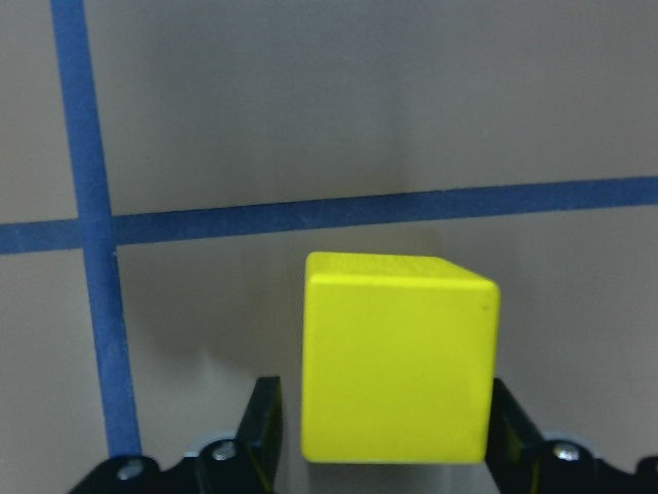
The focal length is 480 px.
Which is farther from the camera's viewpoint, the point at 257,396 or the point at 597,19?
the point at 597,19

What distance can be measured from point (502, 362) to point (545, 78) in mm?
108

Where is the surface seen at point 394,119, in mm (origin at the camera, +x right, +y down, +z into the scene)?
(20, -45, 172)

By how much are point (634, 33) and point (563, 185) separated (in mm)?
60

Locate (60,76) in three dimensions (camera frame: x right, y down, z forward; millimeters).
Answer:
(-94, -58, 163)

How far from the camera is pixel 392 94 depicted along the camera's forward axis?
17.1 cm

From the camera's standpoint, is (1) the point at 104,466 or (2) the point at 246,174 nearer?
(1) the point at 104,466

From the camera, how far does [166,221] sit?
172mm

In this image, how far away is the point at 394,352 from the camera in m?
0.124

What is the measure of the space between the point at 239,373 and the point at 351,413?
69mm

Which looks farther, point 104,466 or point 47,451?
point 47,451

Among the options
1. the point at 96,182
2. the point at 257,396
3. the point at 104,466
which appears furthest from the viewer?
the point at 96,182

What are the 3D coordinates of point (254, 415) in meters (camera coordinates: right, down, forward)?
(-0.021, 0.043, 0.122)

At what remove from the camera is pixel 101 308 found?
6.89 inches

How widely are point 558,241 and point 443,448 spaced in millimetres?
95

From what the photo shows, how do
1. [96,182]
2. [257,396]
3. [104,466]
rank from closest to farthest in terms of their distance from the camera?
[104,466]
[257,396]
[96,182]

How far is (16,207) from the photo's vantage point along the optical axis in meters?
0.168

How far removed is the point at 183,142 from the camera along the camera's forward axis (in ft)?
0.553

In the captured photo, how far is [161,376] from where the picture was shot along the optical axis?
180mm

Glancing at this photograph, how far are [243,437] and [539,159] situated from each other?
140 millimetres

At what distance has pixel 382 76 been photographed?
0.557ft

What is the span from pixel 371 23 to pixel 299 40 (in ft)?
0.084

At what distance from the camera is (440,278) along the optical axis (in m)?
0.128
